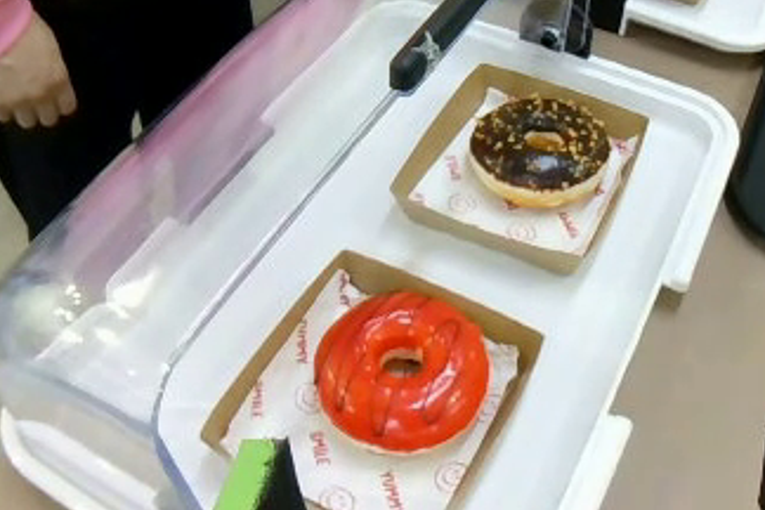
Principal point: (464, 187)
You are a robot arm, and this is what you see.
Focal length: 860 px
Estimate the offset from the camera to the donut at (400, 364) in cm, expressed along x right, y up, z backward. (-3.5, -9.5, -45.4)
